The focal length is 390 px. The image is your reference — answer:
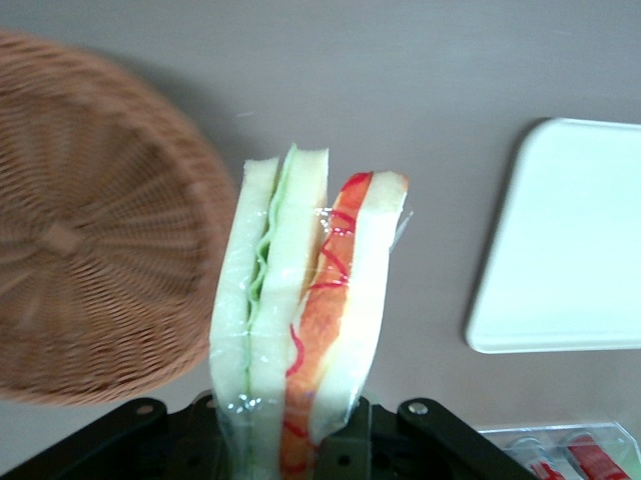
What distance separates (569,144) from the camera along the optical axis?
35.9cm

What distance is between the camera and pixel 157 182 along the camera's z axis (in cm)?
30.7

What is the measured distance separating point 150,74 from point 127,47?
0.022 m

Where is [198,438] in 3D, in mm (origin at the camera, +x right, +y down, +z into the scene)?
(-31, 48, 95)

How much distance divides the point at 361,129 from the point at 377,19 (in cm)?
8.2

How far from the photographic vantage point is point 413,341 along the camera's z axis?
0.438 m

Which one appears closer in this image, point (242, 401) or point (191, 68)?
point (242, 401)

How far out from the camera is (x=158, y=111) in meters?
0.247

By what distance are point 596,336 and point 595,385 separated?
0.098 meters

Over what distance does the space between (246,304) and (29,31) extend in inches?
11.36

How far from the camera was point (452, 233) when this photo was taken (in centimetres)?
38.5

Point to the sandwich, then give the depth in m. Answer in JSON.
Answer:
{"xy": [300, 330], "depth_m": 0.097}

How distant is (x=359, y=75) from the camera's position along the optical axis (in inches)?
12.13

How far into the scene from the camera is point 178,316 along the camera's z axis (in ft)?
1.154

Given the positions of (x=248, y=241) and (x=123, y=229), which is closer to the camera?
(x=248, y=241)

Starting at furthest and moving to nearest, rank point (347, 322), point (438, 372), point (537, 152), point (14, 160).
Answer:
point (438, 372) > point (537, 152) > point (14, 160) > point (347, 322)

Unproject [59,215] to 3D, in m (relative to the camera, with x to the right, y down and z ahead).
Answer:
(-0.210, -0.024, 0.307)

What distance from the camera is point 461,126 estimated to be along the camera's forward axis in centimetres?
33.9
